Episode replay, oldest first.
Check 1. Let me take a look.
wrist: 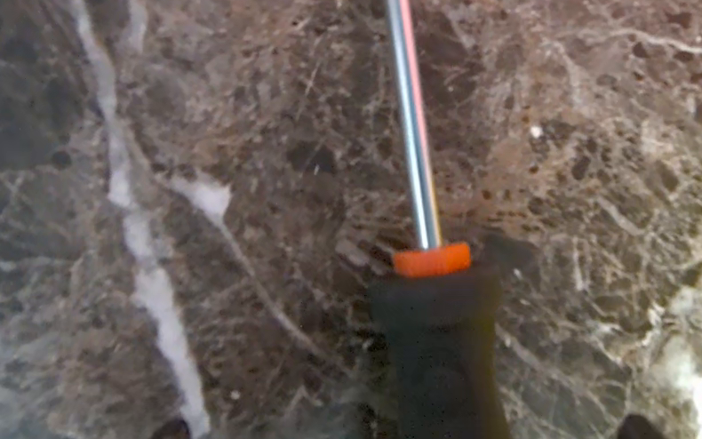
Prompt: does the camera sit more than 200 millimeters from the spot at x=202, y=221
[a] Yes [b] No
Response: b

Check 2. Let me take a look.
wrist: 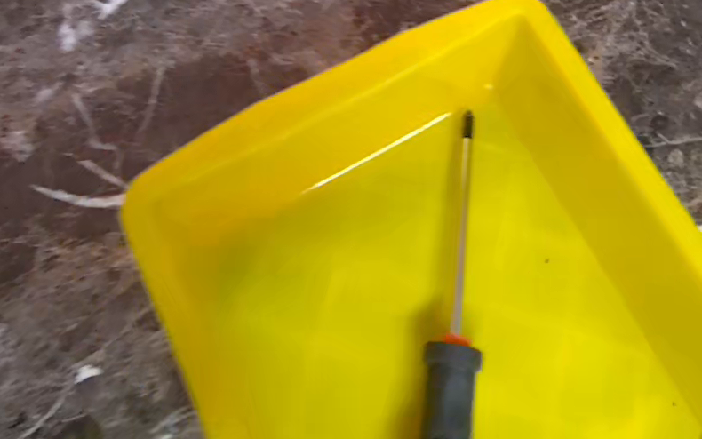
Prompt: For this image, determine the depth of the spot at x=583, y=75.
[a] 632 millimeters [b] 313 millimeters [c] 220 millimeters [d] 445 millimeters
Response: c

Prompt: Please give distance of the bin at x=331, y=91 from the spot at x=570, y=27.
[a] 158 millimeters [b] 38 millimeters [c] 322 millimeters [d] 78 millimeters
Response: a

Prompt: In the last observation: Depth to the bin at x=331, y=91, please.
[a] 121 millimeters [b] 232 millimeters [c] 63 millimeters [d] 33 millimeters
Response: b

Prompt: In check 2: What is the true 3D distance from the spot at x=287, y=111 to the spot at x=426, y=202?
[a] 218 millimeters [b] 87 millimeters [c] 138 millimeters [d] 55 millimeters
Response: b

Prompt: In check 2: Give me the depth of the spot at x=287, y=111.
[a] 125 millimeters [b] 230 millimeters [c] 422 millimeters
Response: b

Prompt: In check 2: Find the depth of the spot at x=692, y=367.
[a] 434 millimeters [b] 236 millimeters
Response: b

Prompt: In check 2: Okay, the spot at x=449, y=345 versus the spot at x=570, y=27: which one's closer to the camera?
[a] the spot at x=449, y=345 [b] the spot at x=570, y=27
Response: a

